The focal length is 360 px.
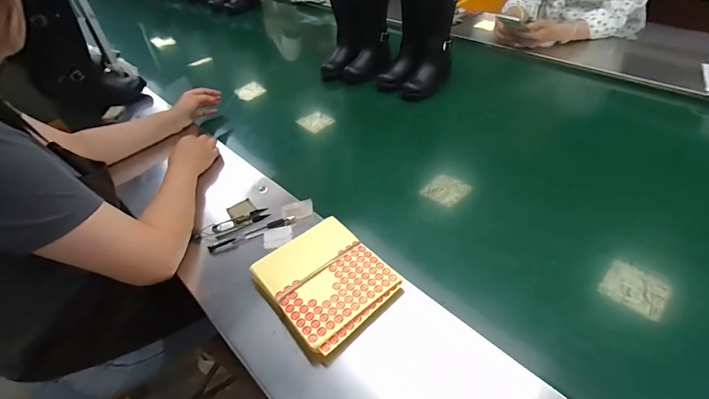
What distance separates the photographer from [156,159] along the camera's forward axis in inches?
36.25

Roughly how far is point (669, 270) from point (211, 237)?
1356 mm

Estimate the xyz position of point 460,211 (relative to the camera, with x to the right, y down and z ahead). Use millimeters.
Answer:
(468, 53, 1608)

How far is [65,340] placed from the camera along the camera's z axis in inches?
25.12

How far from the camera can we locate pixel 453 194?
5.271 ft

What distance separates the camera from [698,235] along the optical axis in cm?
109.6

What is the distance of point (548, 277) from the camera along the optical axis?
1.406 metres

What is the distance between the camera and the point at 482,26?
132.5 cm

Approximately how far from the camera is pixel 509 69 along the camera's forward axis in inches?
47.75

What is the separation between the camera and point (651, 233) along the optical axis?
118.8cm

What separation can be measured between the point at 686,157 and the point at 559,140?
0.354 metres

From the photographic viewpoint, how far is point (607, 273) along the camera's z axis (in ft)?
4.170

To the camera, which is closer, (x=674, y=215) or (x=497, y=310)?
(x=674, y=215)

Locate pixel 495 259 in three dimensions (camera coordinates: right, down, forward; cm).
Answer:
(59.2, 24.9, 152.1)

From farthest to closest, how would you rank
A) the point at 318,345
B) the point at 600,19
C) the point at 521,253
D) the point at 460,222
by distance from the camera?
1. the point at 460,222
2. the point at 521,253
3. the point at 600,19
4. the point at 318,345

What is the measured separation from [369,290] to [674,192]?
1.176 m

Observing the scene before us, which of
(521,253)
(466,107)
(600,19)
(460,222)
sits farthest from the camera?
(460,222)

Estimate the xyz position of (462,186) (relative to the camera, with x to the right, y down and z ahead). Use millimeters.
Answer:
(464, -56, 1567)

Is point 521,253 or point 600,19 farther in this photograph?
point 521,253

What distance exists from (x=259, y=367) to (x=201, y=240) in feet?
0.893

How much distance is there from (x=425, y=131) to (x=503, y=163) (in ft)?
1.087

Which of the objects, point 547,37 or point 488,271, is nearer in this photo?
point 547,37

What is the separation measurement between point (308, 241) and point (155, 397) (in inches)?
36.21
